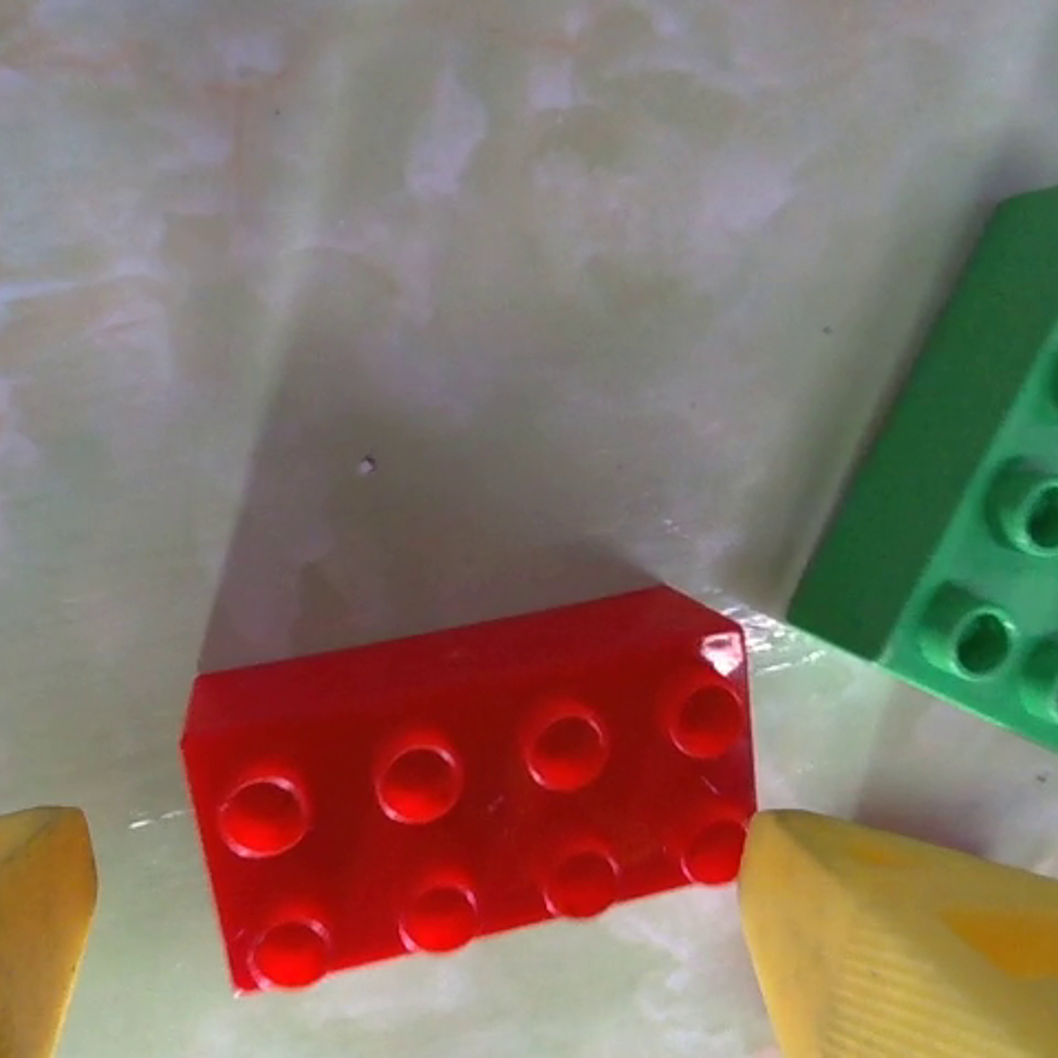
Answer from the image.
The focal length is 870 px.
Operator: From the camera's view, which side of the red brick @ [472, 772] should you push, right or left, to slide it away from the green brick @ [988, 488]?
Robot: Right.
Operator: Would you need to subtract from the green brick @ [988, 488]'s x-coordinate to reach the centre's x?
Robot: Yes.
